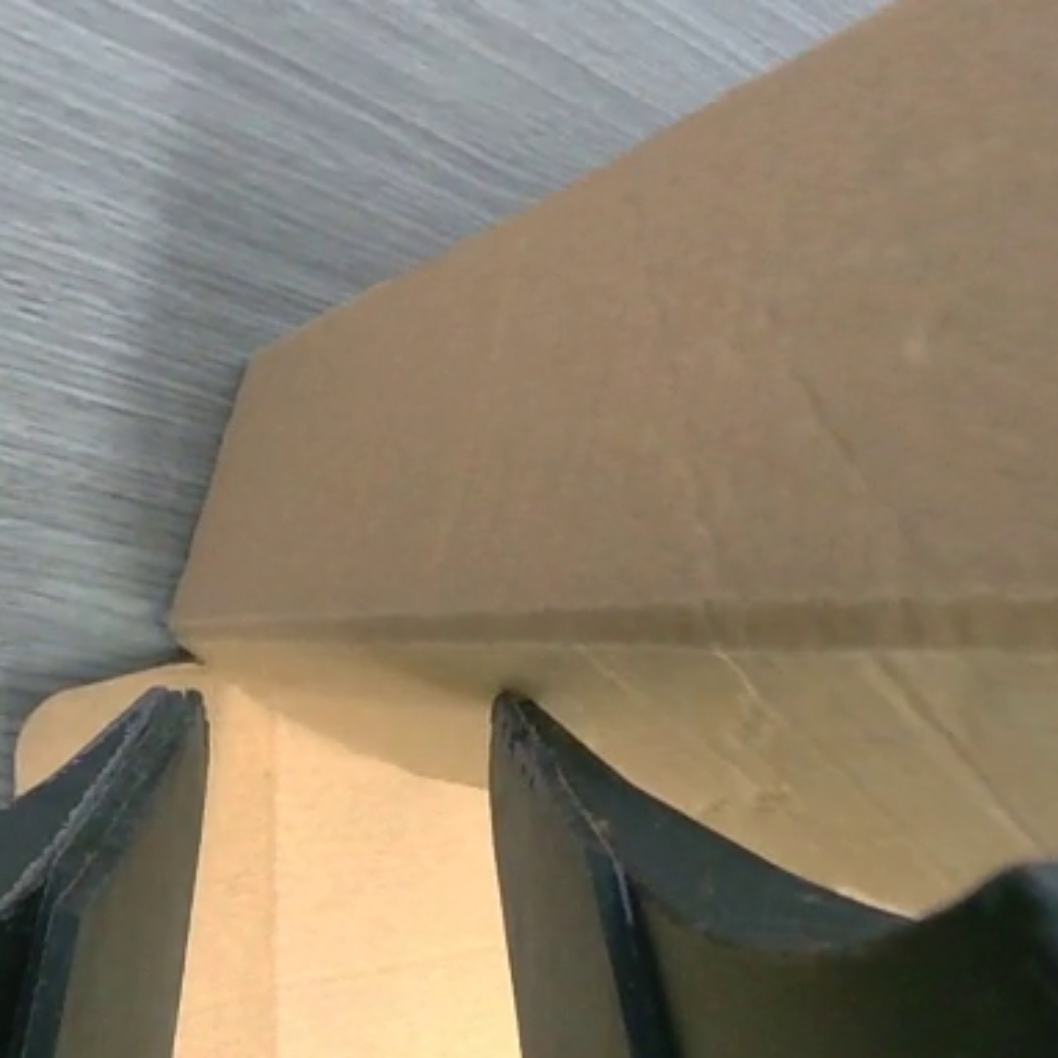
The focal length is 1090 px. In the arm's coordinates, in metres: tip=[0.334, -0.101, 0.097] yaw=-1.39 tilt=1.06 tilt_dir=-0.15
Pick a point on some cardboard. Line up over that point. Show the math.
Cardboard: at (813, 451)
Spot straight below the gripper: (147, 716)
Error right in the image ≈ 0.008 m
Error up in the image ≈ 0.026 m
Image right, in the arm's axes = (cos(yaw), sin(yaw)) = (cos(-1.39), sin(-1.39)) = (0.180, -0.984)
Image up, in the arm's axes = (-sin(yaw), cos(yaw)) = (0.984, 0.180)
Move = error right × image right + error up × image up = 0.008 × (0.180, -0.984) + 0.026 × (0.984, 0.180) = (0.027, -0.003) m
Target = tip + move = (0.334, -0.101) + (0.027, -0.003) = (0.361, -0.104) m
Length of the move = √(0.027² + (-0.003)²) = 0.027 m
Already lined up (within 0.02 m)? 0.027 ≥ 0.02, so no
